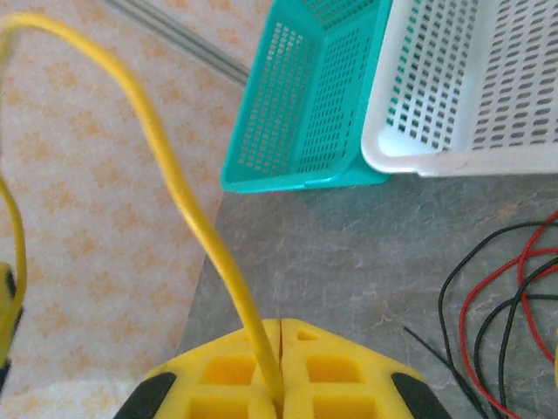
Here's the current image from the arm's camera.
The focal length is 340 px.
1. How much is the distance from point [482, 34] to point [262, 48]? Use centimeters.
31.4
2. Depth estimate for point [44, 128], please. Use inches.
23.7
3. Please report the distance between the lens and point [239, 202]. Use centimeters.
66.0
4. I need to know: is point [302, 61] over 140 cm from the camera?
Nope
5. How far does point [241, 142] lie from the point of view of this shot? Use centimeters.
51.2
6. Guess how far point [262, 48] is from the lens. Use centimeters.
53.9
